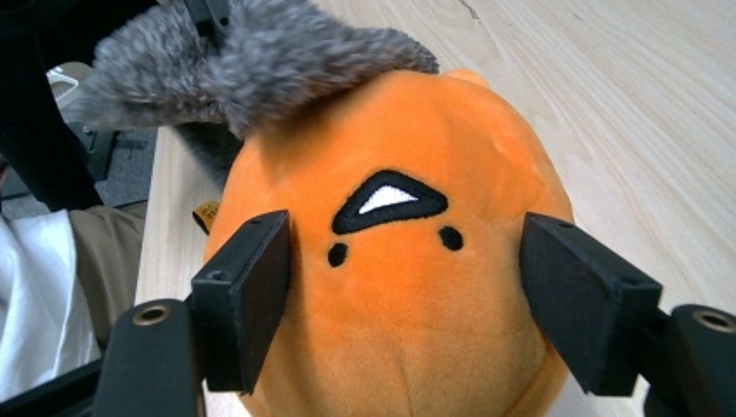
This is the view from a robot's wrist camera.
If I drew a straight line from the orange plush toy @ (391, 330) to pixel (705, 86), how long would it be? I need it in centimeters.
Roughly 30.9 cm.
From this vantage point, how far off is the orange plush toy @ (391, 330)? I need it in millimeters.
It's roughly 80 mm from the lens.
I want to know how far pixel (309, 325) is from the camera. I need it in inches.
The camera is 3.4 in from pixel (309, 325).
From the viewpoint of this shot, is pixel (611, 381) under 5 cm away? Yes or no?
No.
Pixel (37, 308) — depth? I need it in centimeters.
Depth: 24.0 cm.
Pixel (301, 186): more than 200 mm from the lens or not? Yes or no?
No.
